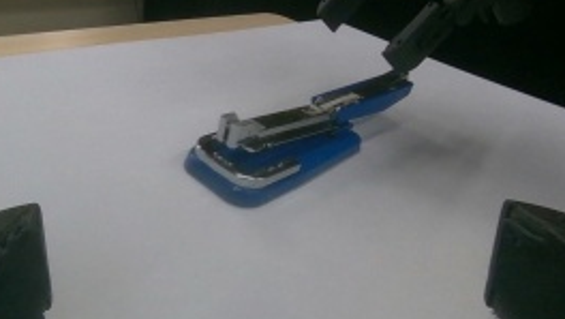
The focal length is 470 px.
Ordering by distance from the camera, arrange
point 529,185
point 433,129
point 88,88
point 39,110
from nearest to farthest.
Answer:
point 39,110 < point 88,88 < point 529,185 < point 433,129

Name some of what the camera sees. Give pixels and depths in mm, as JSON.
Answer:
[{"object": "stapler", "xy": [292, 142], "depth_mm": 297}]

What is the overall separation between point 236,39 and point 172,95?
17.4 centimetres

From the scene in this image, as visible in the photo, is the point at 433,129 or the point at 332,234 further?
the point at 433,129

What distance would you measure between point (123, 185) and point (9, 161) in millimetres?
65

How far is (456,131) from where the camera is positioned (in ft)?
1.415

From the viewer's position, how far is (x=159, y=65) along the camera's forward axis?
0.405 metres

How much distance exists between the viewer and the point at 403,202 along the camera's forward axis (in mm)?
308

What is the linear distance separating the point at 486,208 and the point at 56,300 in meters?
0.274

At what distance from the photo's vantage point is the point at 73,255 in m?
0.198

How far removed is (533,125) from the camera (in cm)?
48.9

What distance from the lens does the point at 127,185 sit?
0.250m

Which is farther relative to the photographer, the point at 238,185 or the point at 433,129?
the point at 433,129

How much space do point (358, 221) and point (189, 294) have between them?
0.387ft

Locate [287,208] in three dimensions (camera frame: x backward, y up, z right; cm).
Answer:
(-27.0, -2.9, 0.2)

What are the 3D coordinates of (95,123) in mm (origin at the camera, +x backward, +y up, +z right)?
(-297, 24, -124)

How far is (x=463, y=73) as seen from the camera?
593 mm

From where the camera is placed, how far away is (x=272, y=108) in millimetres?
384
